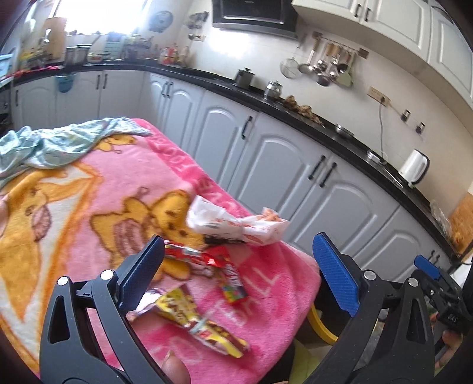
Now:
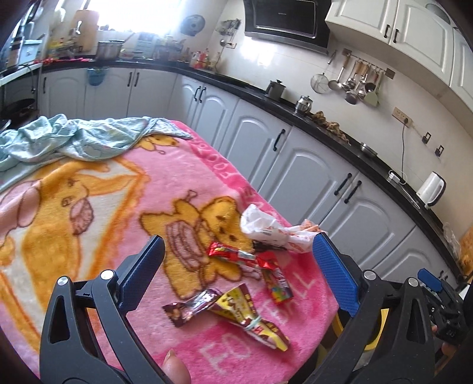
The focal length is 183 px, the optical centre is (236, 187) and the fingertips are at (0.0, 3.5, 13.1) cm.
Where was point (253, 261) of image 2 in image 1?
[199, 258]
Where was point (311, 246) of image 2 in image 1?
[271, 238]
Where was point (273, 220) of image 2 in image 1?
[221, 212]
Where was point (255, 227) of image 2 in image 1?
[200, 220]
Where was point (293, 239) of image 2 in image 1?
[248, 231]
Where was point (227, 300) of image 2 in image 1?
[166, 301]
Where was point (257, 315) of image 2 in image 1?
[202, 317]
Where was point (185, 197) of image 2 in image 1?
[136, 195]
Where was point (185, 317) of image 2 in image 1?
[130, 318]
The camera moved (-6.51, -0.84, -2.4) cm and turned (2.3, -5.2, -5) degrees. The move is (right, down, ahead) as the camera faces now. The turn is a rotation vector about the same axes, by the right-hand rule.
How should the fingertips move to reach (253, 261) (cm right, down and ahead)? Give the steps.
Match in image 1: (199, 258)
Lens distortion: too large to triangulate
Estimated depth ≈ 26.0 cm
Right of the camera ≈ 2.6 cm
Down from the camera ≈ 11.2 cm
Offset = (right, down, depth) - fingertips = (2.6, 11.2, 26.0) - (0.0, 3.5, 13.1) = (2.6, 7.7, 12.9) cm
Is that point where the fingertips would close? no
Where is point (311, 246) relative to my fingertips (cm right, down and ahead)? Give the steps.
Match in image 1: (271, 238)
Lens distortion: too large to triangulate
Estimated depth ≈ 32.7 cm
Right of the camera ≈ 14.8 cm
Down from the camera ≈ 11.6 cm
Offset = (right, down, depth) - fingertips = (14.8, 11.6, 32.7) - (0.0, 3.5, 13.1) = (14.8, 8.1, 19.6) cm
Is that point where the fingertips would close? no
